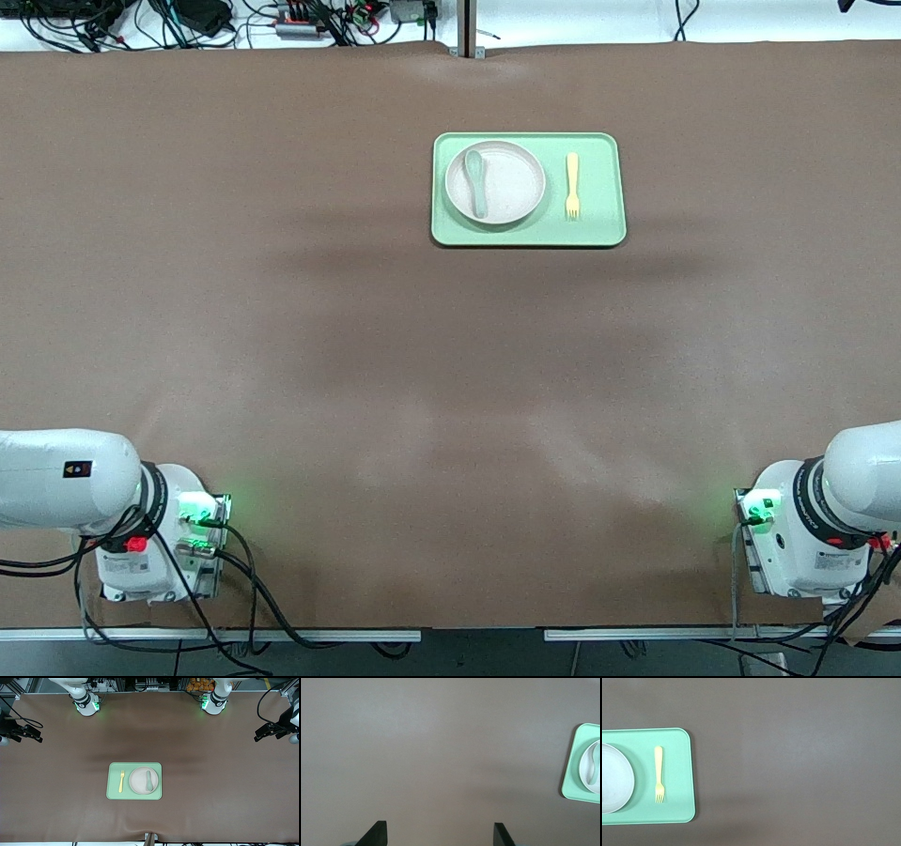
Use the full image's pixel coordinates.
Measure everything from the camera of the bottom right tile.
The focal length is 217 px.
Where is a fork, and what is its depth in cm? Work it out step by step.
Pixel: (659, 775)
Edge pixels: (659, 746), (660, 802)
Size in the image = sqrt((660 - 659)^2 + (802 - 746)^2) = 56 px
Real size: about 15.9 cm
Distance = focal length * real size / size in the image = 217 * 15.9 / 56 = 61.6 cm
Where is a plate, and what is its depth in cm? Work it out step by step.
Pixel: (615, 779)
Edge pixels: (612, 747), (612, 812)
Size in the image = 812 - 747 = 65 px
Real size: about 18.5 cm
Distance = focal length * real size / size in the image = 217 * 18.5 / 65 = 61.8 cm
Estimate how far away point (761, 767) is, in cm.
60.6
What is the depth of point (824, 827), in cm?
62.6
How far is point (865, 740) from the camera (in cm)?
59.5
